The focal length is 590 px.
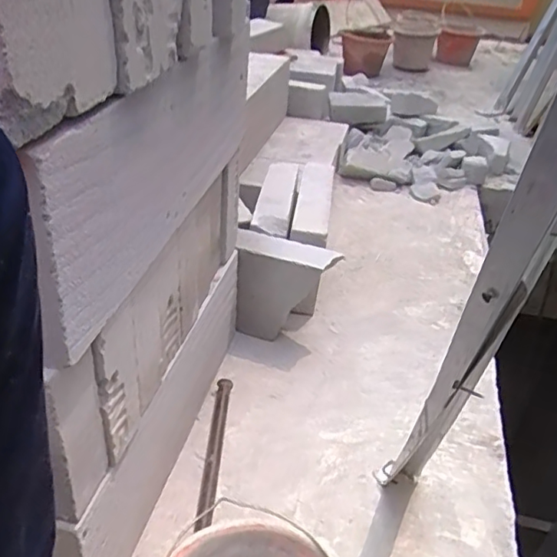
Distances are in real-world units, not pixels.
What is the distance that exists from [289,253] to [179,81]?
0.471 metres

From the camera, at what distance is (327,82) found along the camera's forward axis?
217.5 centimetres

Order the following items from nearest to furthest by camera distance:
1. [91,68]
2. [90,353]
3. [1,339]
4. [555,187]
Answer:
[1,339]
[555,187]
[91,68]
[90,353]

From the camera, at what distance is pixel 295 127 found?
1940 millimetres

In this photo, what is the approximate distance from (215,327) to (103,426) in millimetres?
447

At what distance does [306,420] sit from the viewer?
0.998m

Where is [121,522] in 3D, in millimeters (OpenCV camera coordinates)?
(-192, 298, 717)

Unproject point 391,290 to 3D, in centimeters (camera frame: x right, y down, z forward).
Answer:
(26.2, 2.8, 135.6)

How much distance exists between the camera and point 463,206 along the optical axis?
5.817ft

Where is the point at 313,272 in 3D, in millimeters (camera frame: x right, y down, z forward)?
(64, -11, 1076)

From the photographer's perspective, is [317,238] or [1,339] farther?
[317,238]

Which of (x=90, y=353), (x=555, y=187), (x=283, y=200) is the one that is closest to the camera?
(x=555, y=187)

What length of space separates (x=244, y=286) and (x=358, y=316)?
0.286 meters

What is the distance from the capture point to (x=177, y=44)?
0.611 meters

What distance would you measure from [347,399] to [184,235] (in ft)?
1.484

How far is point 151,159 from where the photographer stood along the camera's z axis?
0.614 metres

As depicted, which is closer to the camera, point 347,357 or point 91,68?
point 91,68

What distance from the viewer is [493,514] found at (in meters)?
0.862

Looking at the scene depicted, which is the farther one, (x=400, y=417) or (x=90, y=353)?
(x=400, y=417)

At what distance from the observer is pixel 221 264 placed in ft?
3.405

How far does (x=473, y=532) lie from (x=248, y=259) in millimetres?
580

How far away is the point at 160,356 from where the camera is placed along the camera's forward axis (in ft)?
2.498

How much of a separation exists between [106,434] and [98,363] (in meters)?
0.096
